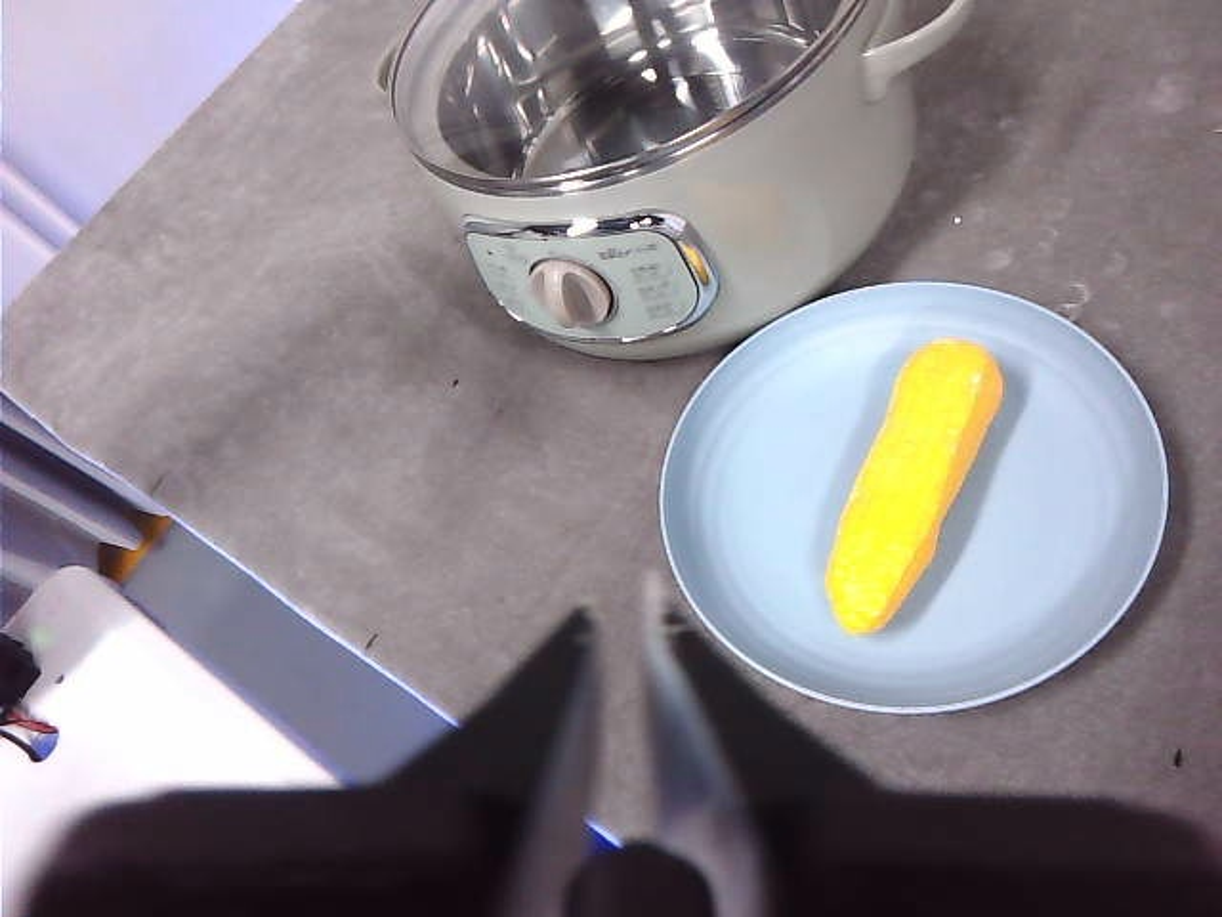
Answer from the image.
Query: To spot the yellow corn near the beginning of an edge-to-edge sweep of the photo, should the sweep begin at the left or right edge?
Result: Right
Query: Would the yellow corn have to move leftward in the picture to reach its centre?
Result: Yes
